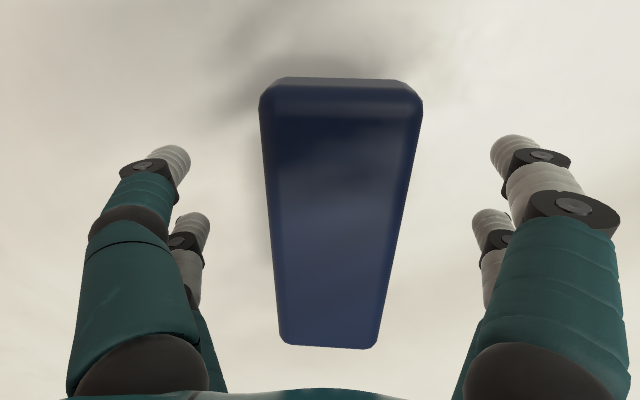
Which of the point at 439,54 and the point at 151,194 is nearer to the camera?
the point at 151,194

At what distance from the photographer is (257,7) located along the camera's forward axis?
19.7cm

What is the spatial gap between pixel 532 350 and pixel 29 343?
2.160 ft

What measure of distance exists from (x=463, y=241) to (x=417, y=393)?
12.25 inches

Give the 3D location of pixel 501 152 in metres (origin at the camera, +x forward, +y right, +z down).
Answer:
(0.112, 0.071, -0.019)

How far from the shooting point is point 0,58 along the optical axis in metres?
0.225

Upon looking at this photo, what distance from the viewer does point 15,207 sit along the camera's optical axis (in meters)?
0.302

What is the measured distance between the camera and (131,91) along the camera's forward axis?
0.232 metres

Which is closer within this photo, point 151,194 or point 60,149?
point 151,194

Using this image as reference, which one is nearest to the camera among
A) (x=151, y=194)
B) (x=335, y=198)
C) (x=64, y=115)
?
(x=151, y=194)

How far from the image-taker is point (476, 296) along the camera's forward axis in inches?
13.08

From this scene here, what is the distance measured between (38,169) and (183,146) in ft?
0.504

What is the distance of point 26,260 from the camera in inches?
13.54

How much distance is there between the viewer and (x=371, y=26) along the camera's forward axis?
0.199 meters

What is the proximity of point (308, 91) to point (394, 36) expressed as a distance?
10.9 cm

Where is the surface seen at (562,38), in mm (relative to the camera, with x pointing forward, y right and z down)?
(197, 168, -112)

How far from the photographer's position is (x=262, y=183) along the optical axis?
270mm

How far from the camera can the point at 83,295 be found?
0.056 metres

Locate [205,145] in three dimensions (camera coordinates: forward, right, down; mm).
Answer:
(253, -102, -49)

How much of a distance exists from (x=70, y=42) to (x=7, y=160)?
0.149m

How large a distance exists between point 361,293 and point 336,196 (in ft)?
0.265

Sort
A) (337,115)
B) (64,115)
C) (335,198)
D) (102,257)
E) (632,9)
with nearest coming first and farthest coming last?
1. (102,257)
2. (337,115)
3. (335,198)
4. (632,9)
5. (64,115)

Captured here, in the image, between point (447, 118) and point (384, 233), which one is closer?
point (384, 233)
